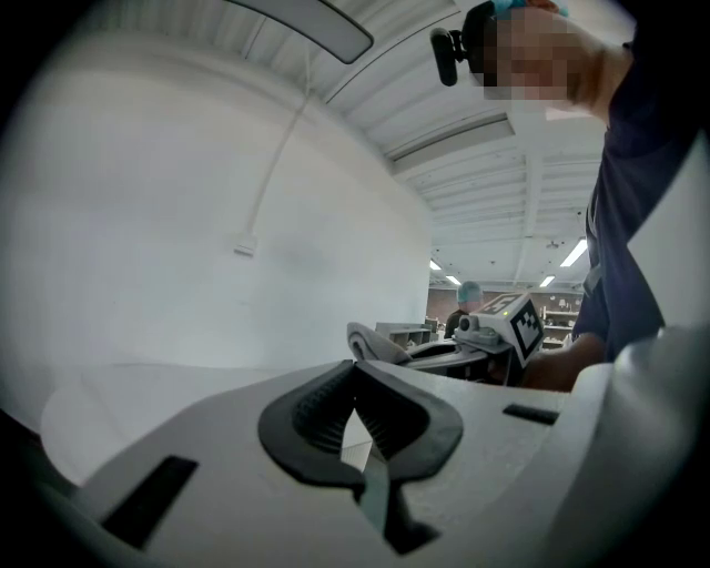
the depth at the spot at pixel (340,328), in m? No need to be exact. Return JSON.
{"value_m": 1.00}
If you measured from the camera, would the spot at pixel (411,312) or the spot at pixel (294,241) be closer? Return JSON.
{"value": "spot at pixel (294,241)"}
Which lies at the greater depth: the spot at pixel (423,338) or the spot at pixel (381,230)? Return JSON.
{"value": "spot at pixel (423,338)"}
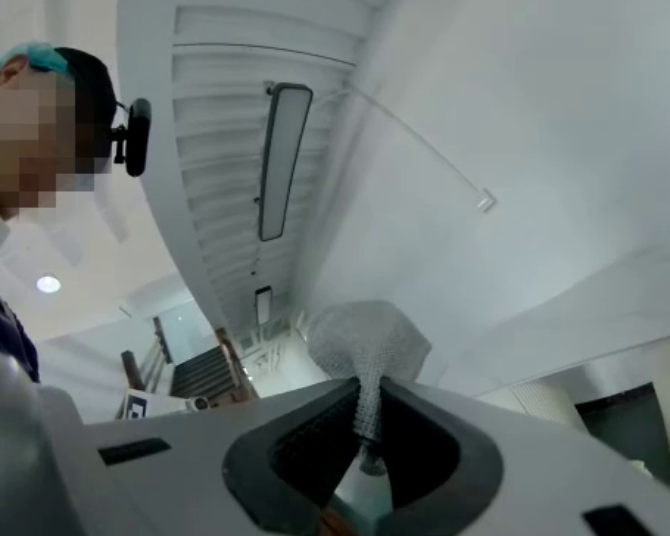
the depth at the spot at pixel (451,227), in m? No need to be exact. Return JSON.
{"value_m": 1.07}
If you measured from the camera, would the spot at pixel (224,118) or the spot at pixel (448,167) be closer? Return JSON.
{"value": "spot at pixel (448,167)"}
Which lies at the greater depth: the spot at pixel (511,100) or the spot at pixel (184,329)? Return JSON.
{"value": "spot at pixel (184,329)"}
